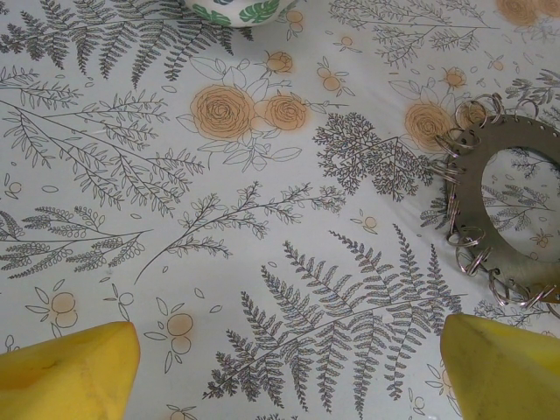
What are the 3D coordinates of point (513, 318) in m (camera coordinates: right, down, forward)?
(0.146, 0.068, 0.213)

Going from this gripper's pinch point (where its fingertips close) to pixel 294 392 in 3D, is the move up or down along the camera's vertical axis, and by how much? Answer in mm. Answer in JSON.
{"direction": "down", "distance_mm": 60}

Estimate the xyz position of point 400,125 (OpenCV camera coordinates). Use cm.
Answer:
(8.3, -6.0, 24.1)

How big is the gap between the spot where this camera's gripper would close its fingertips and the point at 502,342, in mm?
51

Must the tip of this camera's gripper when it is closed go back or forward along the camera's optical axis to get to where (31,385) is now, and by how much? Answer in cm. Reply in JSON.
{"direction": "back", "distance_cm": 3.1}

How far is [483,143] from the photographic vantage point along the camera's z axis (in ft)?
0.807

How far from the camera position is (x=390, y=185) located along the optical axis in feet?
0.737

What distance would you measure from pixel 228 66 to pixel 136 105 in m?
0.066

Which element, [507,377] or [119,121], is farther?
[119,121]

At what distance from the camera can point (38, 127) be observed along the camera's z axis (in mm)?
191

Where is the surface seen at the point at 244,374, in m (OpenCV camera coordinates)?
(-0.020, 0.085, 0.175)

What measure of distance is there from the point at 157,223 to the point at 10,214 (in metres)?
0.073

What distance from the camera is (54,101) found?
0.197 metres

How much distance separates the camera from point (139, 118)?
20.4cm

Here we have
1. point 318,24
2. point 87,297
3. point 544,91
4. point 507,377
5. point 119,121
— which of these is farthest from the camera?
point 544,91

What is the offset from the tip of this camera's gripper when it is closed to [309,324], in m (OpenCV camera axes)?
(0.013, 0.028, 0.095)

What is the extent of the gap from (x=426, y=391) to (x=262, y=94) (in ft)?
0.672

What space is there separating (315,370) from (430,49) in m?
0.252

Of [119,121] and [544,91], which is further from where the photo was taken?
[544,91]

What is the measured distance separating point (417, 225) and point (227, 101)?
0.147m

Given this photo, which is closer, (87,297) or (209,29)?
(87,297)

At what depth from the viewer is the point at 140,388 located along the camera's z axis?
0.164m

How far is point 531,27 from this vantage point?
0.301 m

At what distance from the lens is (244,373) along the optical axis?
0.175 metres

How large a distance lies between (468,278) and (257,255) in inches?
5.34

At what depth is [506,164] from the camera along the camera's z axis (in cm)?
24.9

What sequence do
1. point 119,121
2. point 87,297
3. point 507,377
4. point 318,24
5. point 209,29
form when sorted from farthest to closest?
1. point 318,24
2. point 209,29
3. point 119,121
4. point 87,297
5. point 507,377
